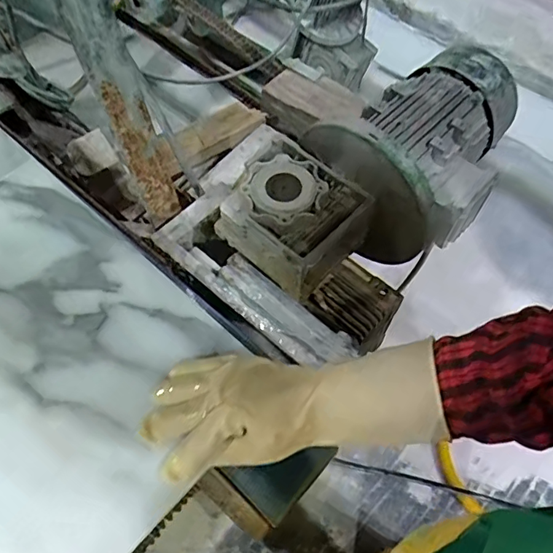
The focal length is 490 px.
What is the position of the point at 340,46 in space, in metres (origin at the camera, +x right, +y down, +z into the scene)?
(0.170, -0.608, 1.303)

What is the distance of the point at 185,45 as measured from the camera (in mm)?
1872

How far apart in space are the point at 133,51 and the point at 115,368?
1715 mm

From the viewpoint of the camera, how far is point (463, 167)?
0.561 metres

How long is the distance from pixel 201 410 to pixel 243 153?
52.2 cm

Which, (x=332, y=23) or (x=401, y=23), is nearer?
(x=332, y=23)

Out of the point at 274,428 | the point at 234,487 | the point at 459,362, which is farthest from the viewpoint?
the point at 234,487

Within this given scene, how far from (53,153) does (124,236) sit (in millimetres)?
400

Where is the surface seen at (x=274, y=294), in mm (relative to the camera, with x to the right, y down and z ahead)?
(-3, 22, 589)

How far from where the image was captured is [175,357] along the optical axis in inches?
20.44

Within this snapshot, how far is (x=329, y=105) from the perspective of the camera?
0.982 m

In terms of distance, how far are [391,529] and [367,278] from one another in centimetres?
76.2

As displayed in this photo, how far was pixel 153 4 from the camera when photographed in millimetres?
1743

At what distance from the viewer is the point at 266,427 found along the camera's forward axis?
42.4 cm

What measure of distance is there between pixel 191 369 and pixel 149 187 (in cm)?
26.4

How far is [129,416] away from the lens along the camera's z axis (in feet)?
1.626

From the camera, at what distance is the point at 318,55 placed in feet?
4.503

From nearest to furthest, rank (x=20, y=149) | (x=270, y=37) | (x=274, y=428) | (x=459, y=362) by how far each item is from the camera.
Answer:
(x=459, y=362)
(x=274, y=428)
(x=20, y=149)
(x=270, y=37)

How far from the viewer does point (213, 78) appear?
157.9 cm

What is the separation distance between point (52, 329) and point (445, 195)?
45.8 cm

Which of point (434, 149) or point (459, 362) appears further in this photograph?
point (434, 149)

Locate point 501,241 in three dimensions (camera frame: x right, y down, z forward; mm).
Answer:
(646, -102, 1419)

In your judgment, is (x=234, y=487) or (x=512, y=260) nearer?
(x=234, y=487)
